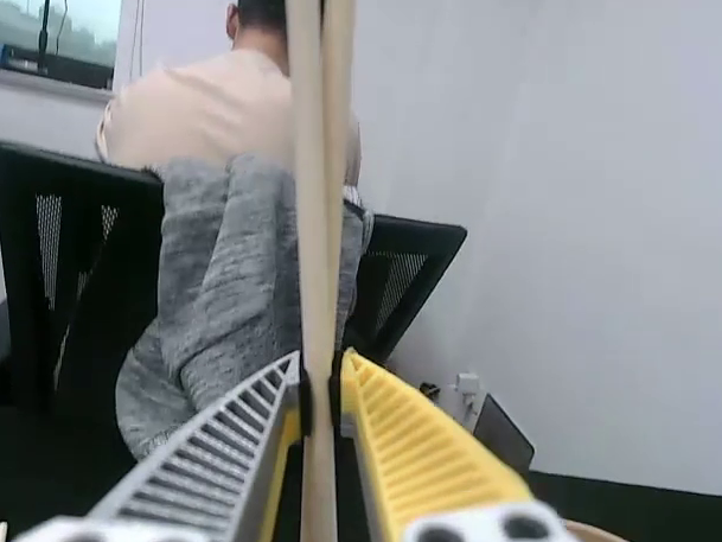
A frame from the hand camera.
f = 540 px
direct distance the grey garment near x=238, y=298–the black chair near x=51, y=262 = 22.3 cm
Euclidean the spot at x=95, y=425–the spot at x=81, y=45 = 165.8 cm
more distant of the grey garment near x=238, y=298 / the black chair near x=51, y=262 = the black chair
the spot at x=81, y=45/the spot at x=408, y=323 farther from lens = the spot at x=81, y=45
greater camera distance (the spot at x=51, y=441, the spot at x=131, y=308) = the spot at x=131, y=308
